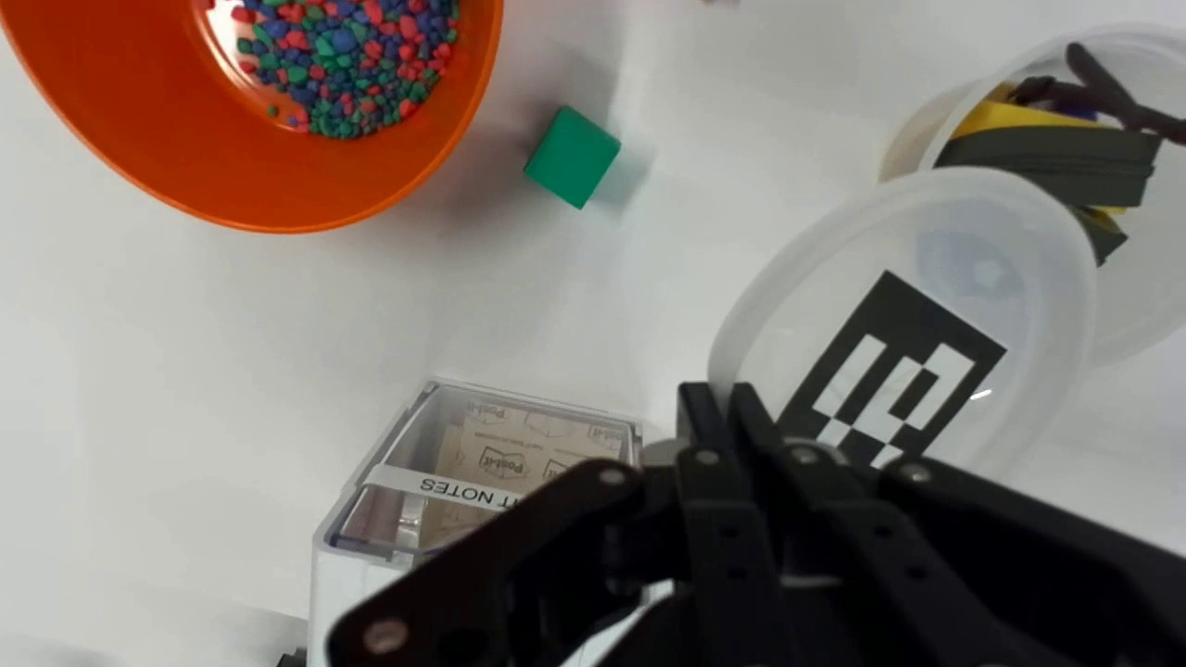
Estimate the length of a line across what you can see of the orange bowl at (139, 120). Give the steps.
Actual size ≈ 15.1 cm
Opposite edges: (60, 117), (473, 117)
Size in pixels = 473 - 60 = 413 px
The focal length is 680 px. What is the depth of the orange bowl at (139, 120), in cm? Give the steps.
Depth = focal length * actual size / size in pixels = 680 * 15.1 / 413 = 24.9 cm
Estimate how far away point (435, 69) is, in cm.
28.3
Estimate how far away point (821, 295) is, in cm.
16.5
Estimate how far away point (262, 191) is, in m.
0.277
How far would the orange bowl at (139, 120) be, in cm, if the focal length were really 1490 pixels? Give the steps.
Depth = focal length * actual size / size in pixels = 1490 * 15.1 / 413 = 54.5 cm
